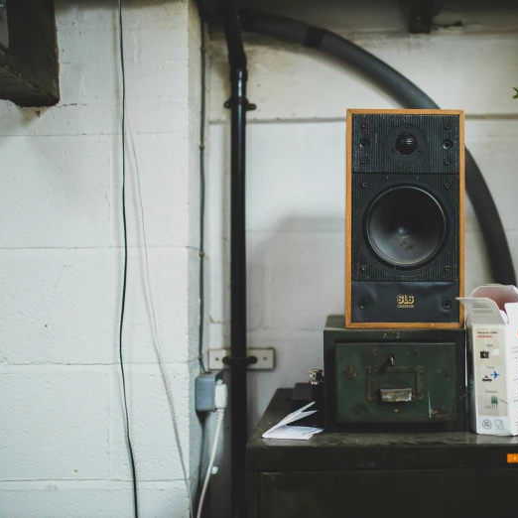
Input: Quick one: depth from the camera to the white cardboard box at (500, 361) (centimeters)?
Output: That's 100 cm.
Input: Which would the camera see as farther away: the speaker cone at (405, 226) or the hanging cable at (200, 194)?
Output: The more distant is the hanging cable.
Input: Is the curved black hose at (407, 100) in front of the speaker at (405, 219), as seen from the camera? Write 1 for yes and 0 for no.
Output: 0
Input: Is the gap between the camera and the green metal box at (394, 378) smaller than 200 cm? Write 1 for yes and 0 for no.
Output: 1
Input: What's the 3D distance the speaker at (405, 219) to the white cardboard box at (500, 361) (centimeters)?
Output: ~28 cm
